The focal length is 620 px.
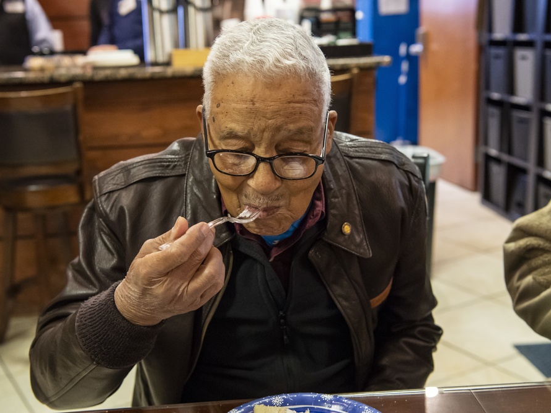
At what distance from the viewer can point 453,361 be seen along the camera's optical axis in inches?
104

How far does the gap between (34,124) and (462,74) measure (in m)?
3.78

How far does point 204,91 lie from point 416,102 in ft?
20.7

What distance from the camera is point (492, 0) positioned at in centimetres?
465

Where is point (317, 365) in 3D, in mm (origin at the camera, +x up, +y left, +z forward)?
(-320, -83, 1243)

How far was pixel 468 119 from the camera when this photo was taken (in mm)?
5170

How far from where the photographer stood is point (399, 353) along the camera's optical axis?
126 centimetres

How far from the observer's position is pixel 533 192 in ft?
13.9

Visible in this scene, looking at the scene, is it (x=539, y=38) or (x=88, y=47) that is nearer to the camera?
(x=539, y=38)

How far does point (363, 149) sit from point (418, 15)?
5919 millimetres

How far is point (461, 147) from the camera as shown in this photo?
5.35 m

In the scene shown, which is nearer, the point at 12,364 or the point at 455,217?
the point at 12,364

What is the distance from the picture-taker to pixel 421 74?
5.99 meters

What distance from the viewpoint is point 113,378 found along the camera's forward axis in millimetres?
1054

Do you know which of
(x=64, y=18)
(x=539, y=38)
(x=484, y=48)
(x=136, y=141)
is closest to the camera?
(x=136, y=141)

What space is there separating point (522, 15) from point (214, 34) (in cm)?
230

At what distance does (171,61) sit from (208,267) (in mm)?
2429

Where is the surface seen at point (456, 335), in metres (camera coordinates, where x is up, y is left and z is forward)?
(-0.60, -0.83, 2.86)

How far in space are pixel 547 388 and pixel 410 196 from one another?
0.47 metres

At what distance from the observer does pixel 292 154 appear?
3.31 feet

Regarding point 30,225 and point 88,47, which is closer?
point 30,225

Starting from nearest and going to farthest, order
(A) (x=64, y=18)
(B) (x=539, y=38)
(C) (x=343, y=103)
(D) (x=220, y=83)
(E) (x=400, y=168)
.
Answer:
(D) (x=220, y=83) → (E) (x=400, y=168) → (C) (x=343, y=103) → (B) (x=539, y=38) → (A) (x=64, y=18)

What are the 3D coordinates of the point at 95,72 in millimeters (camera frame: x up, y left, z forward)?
(605, 812, 2788)
